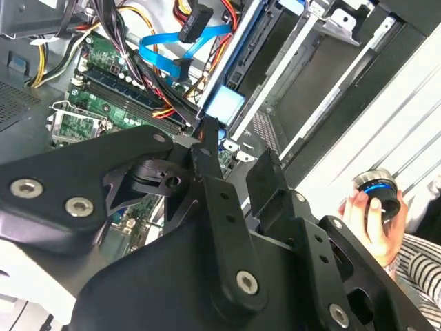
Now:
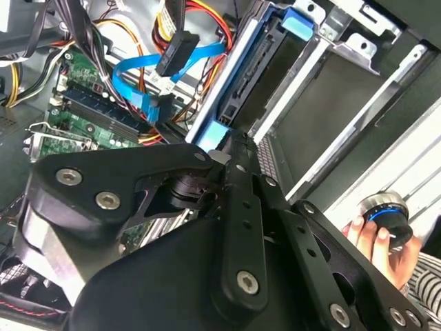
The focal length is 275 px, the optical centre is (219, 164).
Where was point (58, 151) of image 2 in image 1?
[76, 129]
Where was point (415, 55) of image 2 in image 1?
[386, 26]
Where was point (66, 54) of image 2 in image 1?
[87, 39]
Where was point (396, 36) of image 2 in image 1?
[370, 9]
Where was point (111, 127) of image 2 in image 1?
[126, 106]
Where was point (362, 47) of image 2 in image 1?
[344, 21]
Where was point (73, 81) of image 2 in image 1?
[92, 63]
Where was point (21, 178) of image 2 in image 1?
hidden
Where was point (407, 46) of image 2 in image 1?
[379, 18]
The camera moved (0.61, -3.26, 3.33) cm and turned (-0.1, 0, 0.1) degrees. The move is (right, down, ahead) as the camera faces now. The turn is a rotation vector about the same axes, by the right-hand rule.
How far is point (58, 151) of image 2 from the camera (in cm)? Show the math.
Match in image 1: (76, 129)
Lens distortion: small
With the camera's turn undone = (76, 129) rotated by (0.1, 0, -0.1) degrees = (76, 129)
Shift in y = 129 − 151 = -22 px
Pixels from centre = 129 − 164 = -35 px
Depth = (focal length × move down − pixels from centre × move ahead) / shift = (275 × (-3.26) − (-35) × 3.33) / (-22) = (-896.5 − (-116.55)) / (-22) = -779.95 / (-22) = 35.5 cm
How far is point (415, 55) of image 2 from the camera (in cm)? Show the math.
Match in image 1: (386, 26)
Lens distortion: small
With the camera's turn undone = (386, 26) rotated by (0.1, 0, -0.1) degrees = (386, 25)
Shift in y = 25 − 55 = -30 px
Pixels from centre = 25 − 164 = -139 px
Depth = (focal length × move down − pixels from centre × move ahead) / shift = (275 × (-3.26) − (-139) × 3.33) / (-30) = (-896.5 − (-462.87)) / (-30) = -433.63 / (-30) = 14.5 cm
